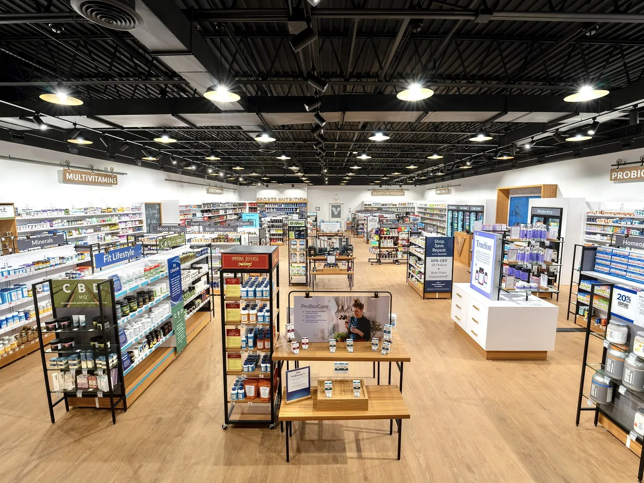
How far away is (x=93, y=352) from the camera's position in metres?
3.97

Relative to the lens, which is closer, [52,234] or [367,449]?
[367,449]

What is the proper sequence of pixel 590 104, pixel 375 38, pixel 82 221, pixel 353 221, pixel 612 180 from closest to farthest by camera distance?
pixel 375 38 < pixel 590 104 < pixel 612 180 < pixel 82 221 < pixel 353 221

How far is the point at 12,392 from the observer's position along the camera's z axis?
4614mm

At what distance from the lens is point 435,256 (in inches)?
348

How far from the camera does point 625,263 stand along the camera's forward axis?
6.21 metres

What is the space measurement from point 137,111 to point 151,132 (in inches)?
181

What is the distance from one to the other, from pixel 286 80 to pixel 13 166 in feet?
33.2

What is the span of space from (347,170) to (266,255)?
20.0 metres

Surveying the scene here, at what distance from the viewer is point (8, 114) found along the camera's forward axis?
721 centimetres

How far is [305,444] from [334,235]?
32.1 ft

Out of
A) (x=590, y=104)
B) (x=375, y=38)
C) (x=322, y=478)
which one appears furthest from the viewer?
(x=590, y=104)

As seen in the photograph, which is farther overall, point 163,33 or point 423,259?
point 423,259

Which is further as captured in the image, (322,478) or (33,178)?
(33,178)

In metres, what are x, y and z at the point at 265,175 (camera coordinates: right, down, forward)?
(-4.19, -5.00, 22.61)

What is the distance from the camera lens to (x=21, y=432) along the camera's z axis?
3.78m

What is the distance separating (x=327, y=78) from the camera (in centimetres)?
597

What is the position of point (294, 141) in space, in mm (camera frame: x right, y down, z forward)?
(-1010, -3709, 11137)

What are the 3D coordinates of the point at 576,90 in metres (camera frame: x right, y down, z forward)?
(4.30, -2.56, 4.90)

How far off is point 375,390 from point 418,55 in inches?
204

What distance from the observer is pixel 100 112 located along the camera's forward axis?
6.81 m

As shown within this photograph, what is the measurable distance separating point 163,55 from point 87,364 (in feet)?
14.2

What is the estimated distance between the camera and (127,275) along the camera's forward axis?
462cm
